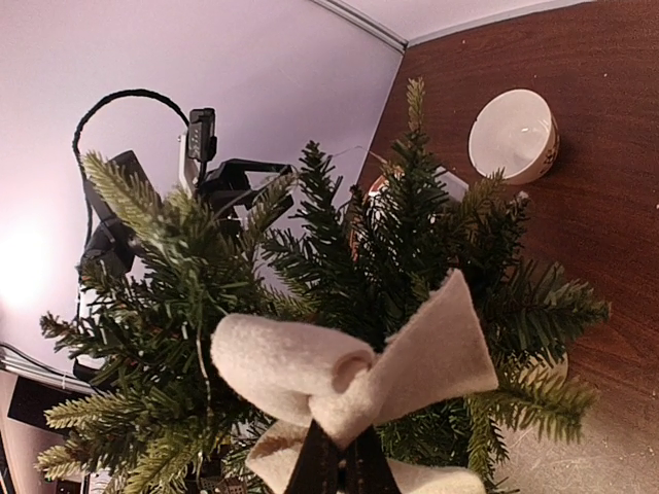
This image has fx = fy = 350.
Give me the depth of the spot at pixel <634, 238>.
0.252 metres, roughly.
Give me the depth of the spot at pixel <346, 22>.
0.693 metres, roughly.
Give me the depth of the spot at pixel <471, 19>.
0.537 metres, roughly.
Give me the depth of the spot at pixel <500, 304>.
0.118 metres, roughly.
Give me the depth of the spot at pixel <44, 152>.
0.511 metres, roughly.
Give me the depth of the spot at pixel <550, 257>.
0.336 metres, roughly.
